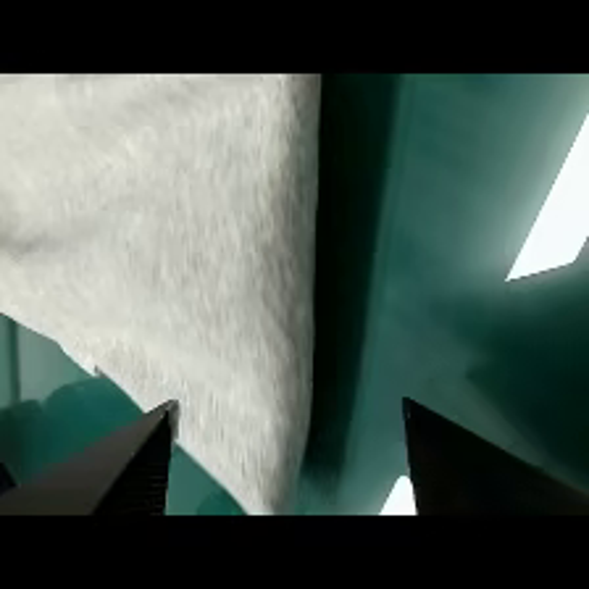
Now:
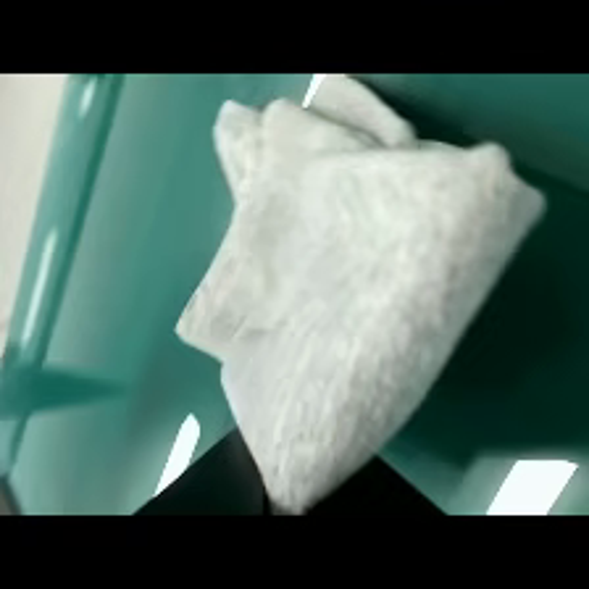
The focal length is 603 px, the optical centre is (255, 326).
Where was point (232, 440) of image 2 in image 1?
on the gripper
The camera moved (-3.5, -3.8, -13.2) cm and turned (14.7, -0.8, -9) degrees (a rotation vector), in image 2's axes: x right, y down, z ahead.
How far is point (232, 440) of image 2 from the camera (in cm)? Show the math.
Match in image 1: it moves with the camera, so can't triangulate
Depth: about 13.7 cm
